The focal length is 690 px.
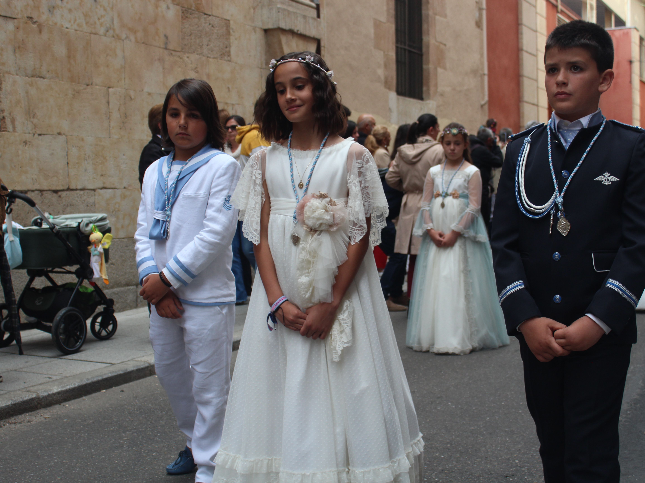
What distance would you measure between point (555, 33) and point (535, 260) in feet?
2.63

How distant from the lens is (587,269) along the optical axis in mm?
2306

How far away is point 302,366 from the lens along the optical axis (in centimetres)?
265

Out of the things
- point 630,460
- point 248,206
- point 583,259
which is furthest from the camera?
point 630,460

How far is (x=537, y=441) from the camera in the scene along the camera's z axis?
3.89 meters

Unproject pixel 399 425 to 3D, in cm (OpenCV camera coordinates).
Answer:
(30, 72, 268)

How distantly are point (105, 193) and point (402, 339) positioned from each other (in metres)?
3.79

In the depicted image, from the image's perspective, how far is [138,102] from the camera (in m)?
8.24

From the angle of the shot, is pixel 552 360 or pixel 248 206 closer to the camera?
pixel 552 360

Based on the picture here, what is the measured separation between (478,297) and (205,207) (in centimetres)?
372

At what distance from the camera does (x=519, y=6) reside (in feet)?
62.8

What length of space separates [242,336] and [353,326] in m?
0.49

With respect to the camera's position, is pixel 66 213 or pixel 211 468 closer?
pixel 211 468

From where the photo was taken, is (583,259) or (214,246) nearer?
(583,259)

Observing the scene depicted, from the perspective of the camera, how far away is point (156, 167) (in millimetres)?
3490

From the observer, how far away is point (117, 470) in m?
3.65

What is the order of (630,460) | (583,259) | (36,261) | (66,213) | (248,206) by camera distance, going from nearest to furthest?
(583,259)
(248,206)
(630,460)
(36,261)
(66,213)

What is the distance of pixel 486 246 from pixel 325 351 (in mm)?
4175

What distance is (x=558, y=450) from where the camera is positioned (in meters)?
2.46

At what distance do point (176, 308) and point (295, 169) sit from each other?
0.93m

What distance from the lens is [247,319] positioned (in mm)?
2839

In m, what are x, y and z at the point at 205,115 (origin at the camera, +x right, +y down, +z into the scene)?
(-0.58, -0.63, 3.42)

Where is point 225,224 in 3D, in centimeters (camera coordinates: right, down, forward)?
(-46, -8, 326)
